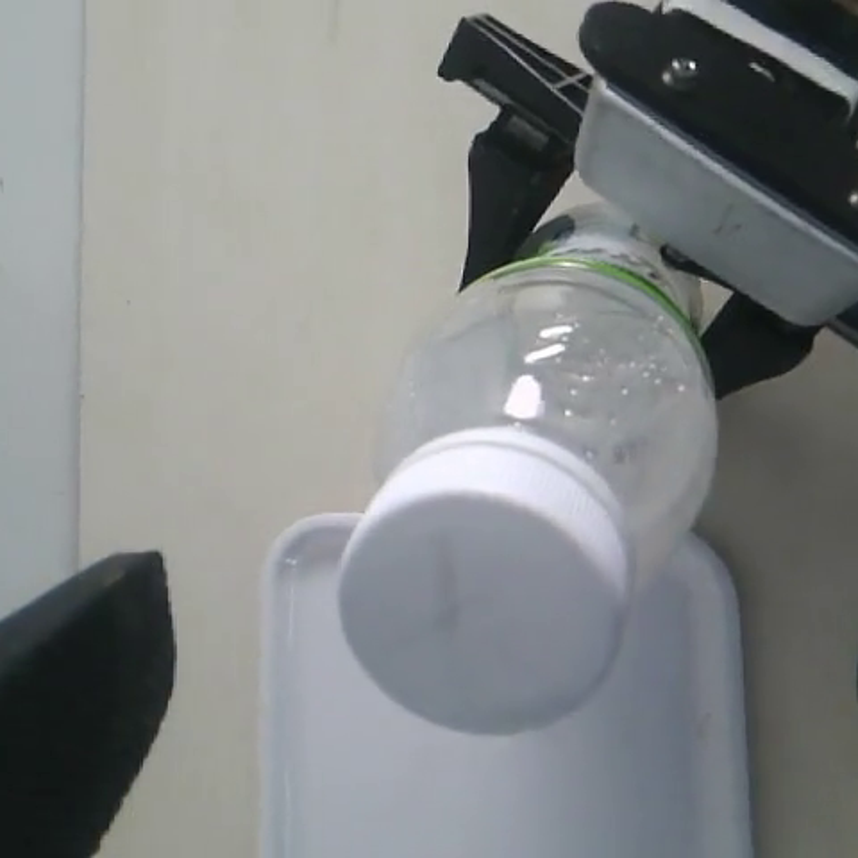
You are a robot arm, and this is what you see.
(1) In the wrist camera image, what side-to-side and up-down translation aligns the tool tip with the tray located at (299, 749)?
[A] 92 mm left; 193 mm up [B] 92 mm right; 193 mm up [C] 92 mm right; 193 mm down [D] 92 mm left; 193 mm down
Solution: [D] 92 mm left; 193 mm down
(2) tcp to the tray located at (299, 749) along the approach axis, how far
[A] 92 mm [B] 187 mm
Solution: [B] 187 mm
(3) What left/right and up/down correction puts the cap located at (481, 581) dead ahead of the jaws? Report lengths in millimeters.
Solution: 6 mm left; 10 mm up
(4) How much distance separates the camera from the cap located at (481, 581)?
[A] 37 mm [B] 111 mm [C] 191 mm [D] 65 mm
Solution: [B] 111 mm
